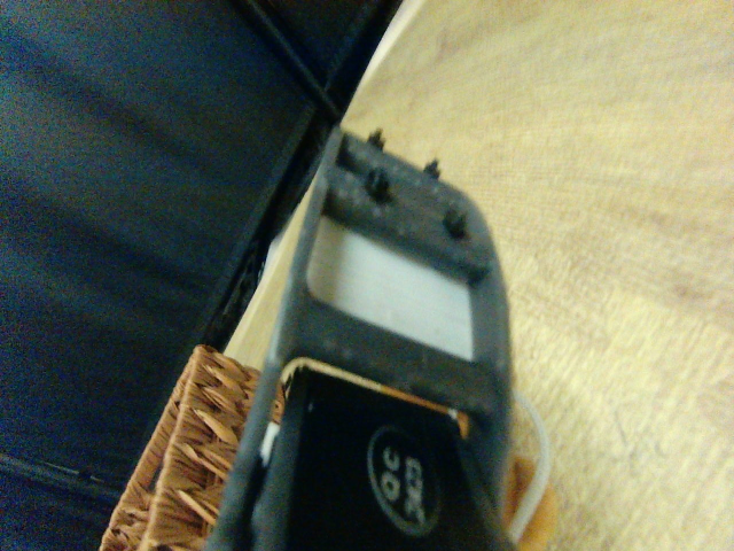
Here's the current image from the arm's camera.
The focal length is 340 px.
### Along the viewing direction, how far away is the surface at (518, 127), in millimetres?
I'd estimate 190 mm.

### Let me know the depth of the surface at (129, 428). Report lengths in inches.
It's roughly 24.2 in from the lens.

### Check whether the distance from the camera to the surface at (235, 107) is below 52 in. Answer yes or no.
Yes.

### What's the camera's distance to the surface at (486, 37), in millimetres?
287 mm.

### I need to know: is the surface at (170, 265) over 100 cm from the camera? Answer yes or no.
No.

